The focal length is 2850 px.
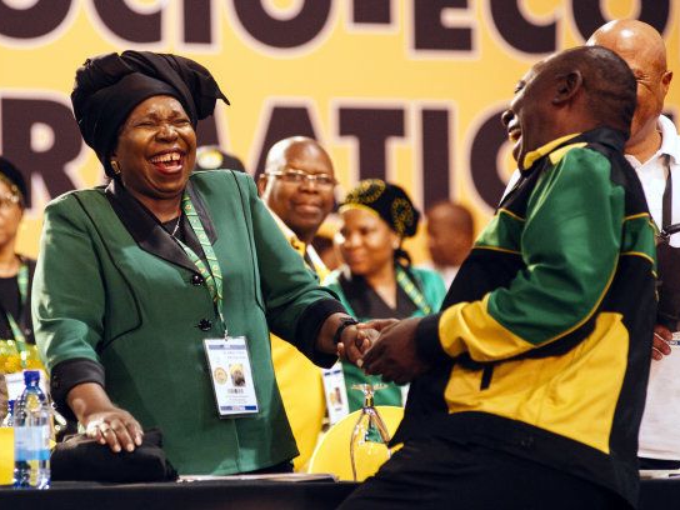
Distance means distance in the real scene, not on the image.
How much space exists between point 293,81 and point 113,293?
811 centimetres

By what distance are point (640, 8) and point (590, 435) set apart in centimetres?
1046

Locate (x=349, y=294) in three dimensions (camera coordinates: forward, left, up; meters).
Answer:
(13.18, -0.04, -0.18)

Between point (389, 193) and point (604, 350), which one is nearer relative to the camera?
point (604, 350)

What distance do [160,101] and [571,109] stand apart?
1.70m

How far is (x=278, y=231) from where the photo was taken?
7.76 meters

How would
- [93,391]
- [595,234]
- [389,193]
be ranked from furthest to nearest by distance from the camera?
1. [389,193]
2. [93,391]
3. [595,234]

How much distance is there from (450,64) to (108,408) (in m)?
9.14

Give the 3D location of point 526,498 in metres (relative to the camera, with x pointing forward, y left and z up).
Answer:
(5.56, -0.36, -0.47)

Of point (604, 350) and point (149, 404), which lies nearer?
point (604, 350)

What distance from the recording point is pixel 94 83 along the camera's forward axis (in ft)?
24.2

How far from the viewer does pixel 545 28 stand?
51.3 feet

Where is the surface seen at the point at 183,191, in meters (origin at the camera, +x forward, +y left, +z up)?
(7.54, 0.42, 0.17)

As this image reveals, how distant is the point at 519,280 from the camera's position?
5.55m

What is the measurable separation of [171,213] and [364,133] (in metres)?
7.68

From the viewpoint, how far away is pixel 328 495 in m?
6.04

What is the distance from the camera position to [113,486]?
19.3 ft

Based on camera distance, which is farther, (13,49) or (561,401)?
(13,49)

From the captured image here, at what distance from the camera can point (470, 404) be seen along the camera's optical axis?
223 inches

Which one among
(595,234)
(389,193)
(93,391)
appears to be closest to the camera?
(595,234)

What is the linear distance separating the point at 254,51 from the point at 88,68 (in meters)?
7.61

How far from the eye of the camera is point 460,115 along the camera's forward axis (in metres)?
15.4

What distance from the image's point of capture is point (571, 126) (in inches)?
232
